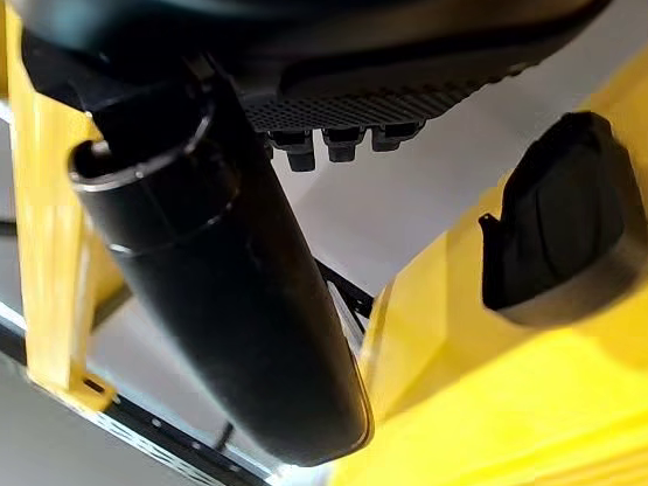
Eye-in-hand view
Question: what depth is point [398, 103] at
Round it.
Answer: 7 cm.

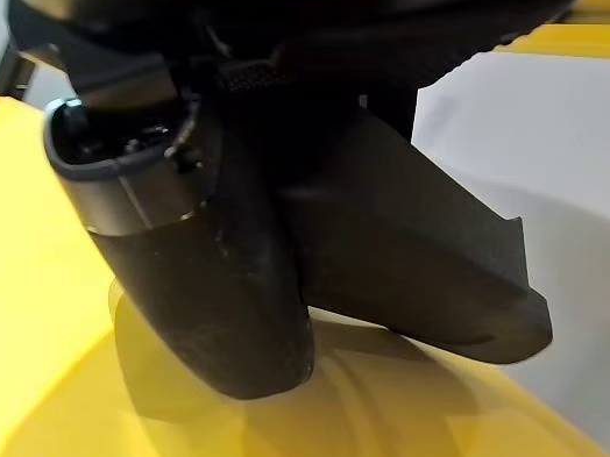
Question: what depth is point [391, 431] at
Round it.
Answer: 10 cm.

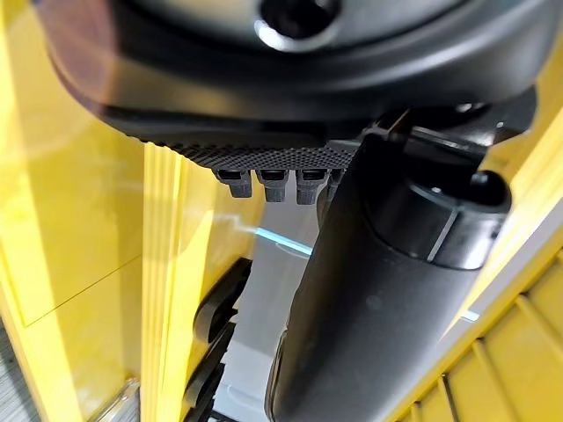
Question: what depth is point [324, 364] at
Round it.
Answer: 7 cm.

